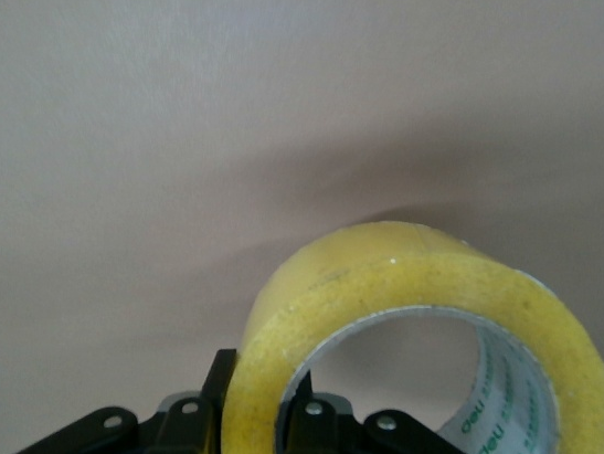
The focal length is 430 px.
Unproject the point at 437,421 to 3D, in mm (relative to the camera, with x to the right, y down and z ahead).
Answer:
(76, 109, 241)

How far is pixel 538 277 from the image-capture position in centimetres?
21.6

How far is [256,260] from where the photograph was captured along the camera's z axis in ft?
0.725

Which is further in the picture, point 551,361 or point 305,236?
point 305,236

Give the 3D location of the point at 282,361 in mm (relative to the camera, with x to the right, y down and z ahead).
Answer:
(-5, 36, 114)

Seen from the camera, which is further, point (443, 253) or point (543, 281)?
point (543, 281)

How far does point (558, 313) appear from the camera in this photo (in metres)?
0.113

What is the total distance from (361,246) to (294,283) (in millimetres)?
22

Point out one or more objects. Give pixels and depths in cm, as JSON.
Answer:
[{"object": "tape", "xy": [377, 317], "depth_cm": 11.2}]

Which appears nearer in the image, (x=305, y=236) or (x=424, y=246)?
(x=424, y=246)

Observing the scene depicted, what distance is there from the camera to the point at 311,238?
0.216m

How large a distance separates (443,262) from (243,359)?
5.9 cm

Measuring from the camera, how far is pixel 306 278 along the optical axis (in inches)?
4.67

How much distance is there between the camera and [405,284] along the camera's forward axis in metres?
0.110

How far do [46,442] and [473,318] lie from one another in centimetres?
11.1

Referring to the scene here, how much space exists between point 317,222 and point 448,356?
102mm

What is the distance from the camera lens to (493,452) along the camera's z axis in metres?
0.143

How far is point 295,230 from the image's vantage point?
21.6 cm
